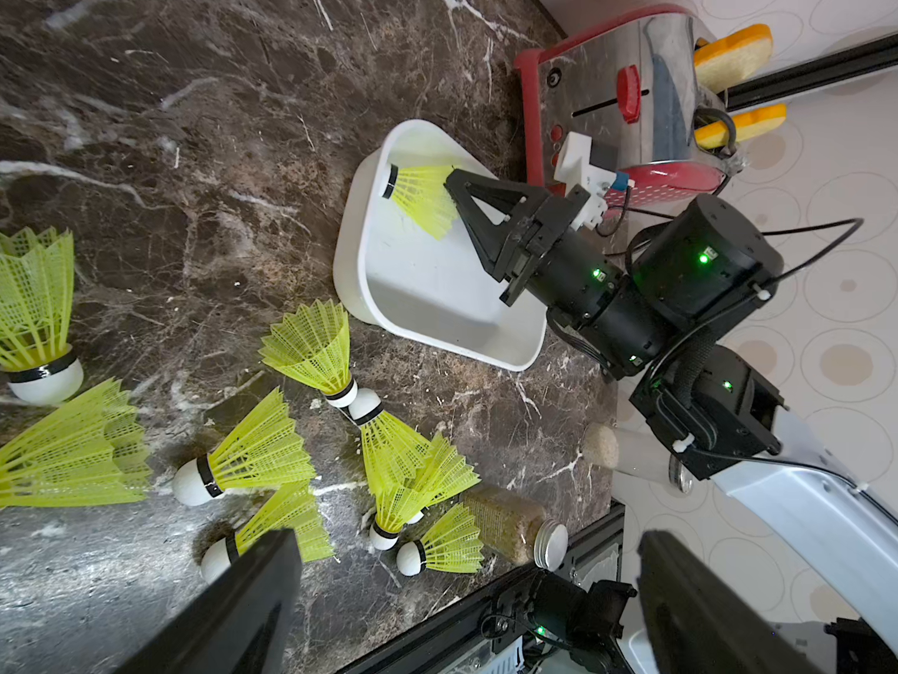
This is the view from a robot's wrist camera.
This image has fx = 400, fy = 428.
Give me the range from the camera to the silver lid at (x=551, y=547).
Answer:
Roughly 380 millimetres from the viewpoint.
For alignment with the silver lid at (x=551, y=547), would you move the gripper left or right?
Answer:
Pretty sure it's right.
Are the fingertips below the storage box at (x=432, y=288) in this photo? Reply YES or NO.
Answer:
YES.
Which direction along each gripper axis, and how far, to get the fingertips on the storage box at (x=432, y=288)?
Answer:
Move the gripper 34 millimetres to the left, 66 millimetres down and 316 millimetres forward.
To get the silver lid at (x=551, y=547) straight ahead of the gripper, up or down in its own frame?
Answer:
In the gripper's frame, the vertical direction toward the silver lid at (x=551, y=547) is down.
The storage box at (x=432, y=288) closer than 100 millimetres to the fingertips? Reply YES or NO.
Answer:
NO
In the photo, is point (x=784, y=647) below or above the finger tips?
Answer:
In the photo, point (x=784, y=647) is below the finger tips.
